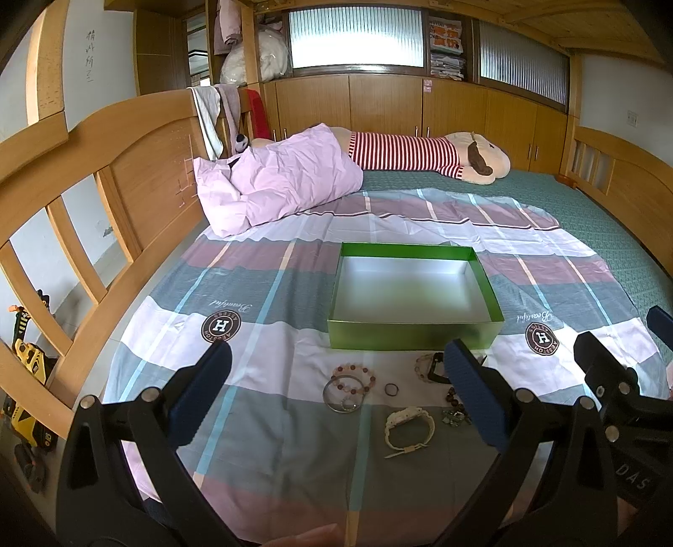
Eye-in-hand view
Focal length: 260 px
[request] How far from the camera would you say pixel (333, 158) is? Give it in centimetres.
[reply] 81.3 centimetres
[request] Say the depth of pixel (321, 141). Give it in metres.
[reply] 0.834 metres
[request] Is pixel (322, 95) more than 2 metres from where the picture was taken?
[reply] no
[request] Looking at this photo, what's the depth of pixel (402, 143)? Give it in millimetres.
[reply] 1056 millimetres
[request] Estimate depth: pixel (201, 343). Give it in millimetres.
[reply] 414 millimetres
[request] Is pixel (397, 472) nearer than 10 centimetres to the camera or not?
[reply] no
